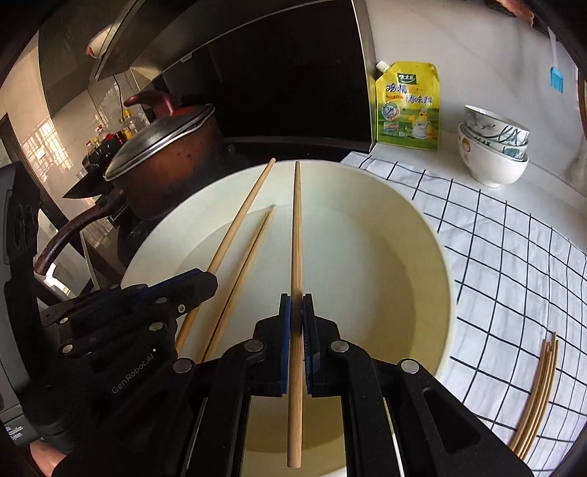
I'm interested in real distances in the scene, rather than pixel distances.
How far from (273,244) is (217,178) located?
5.03 inches

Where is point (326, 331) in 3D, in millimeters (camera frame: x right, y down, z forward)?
(13, 34, 89)

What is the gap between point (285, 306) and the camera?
10.6 centimetres

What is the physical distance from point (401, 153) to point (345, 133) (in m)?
0.113

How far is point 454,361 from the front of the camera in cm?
14.4

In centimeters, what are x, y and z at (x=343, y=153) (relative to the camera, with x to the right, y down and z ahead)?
(9.0, -18.0, 38.5)

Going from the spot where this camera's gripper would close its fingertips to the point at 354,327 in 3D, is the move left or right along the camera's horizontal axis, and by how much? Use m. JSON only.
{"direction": "right", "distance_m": 0.047}

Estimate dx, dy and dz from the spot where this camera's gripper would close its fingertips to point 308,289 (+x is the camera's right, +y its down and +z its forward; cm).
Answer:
(1.1, -0.2, 7.0)

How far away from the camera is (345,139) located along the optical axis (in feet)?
1.293

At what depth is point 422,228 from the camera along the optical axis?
0.150 meters

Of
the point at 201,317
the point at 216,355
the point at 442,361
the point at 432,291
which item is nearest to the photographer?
the point at 442,361

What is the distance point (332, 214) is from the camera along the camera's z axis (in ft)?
0.811

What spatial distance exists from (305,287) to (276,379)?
13.7 centimetres

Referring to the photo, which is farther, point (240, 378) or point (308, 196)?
point (308, 196)

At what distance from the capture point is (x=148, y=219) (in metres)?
0.273

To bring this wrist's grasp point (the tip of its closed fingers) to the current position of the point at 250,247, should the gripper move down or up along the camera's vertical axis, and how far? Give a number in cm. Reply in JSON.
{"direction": "up", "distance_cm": 4.0}

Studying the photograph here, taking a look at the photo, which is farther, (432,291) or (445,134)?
(445,134)

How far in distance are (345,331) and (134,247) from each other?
0.302 meters

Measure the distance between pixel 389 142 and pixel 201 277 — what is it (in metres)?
0.411

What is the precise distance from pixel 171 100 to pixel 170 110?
0.019 m

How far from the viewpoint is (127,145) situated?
0.760 ft

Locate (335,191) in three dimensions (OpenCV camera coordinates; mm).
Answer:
(43, -63, 234)

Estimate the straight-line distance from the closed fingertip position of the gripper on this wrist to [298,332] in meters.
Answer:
0.020

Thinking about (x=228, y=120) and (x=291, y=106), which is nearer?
(x=291, y=106)

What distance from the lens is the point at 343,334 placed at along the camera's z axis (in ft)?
0.551

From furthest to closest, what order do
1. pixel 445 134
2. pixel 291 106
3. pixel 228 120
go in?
pixel 228 120 → pixel 291 106 → pixel 445 134

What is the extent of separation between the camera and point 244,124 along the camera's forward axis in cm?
49.5
